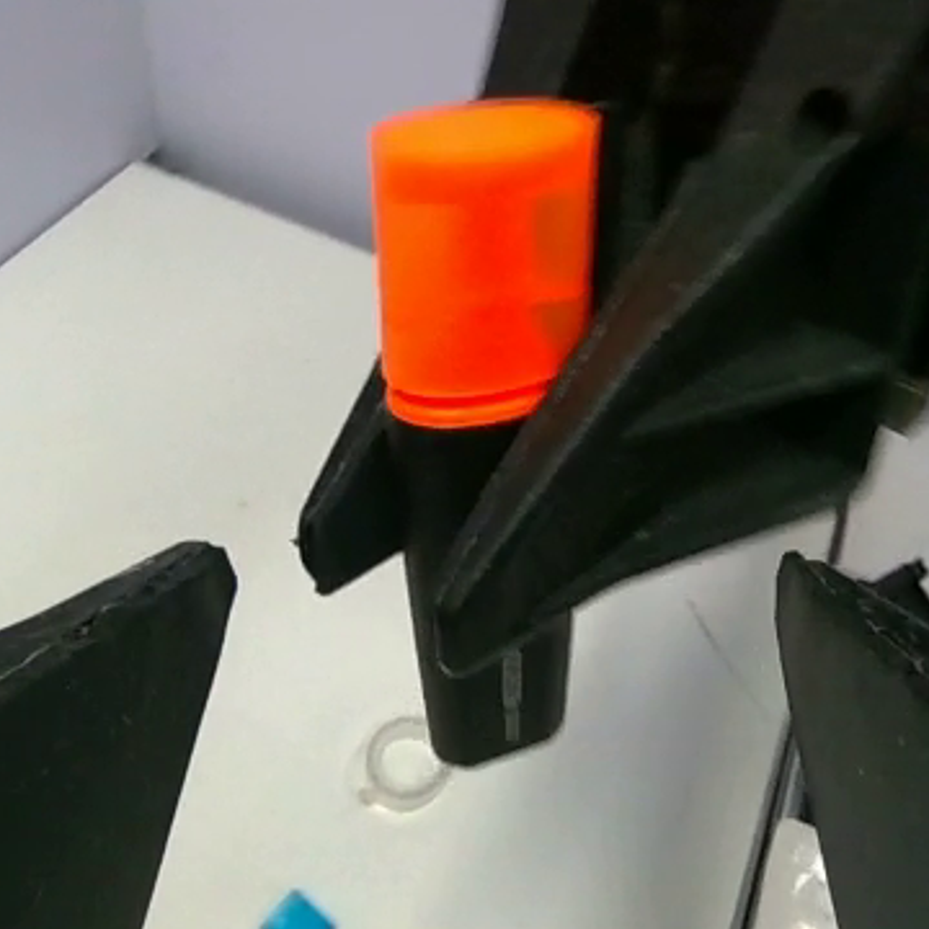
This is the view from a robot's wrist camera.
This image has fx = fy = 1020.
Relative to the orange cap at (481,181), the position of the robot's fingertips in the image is lower.
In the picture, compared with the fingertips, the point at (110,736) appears lower.
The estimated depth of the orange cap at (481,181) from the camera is 11.2 cm.
